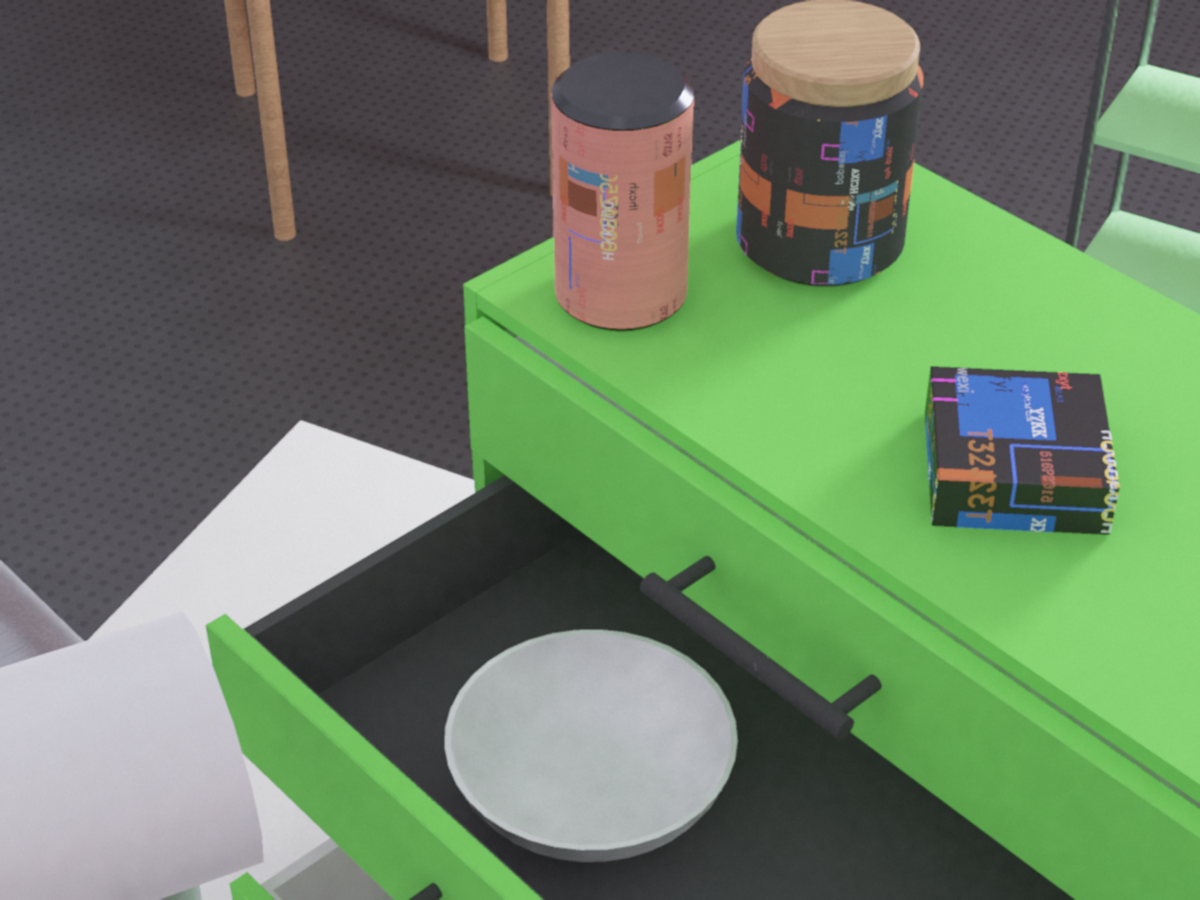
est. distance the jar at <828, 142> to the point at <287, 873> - 50.5 centimeters
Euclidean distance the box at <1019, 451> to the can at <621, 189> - 21.8 centimeters
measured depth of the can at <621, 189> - 98.4 centimeters
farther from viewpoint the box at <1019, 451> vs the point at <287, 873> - the point at <287, 873>
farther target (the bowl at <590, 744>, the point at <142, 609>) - the point at <142, 609>
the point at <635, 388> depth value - 100.9 centimeters
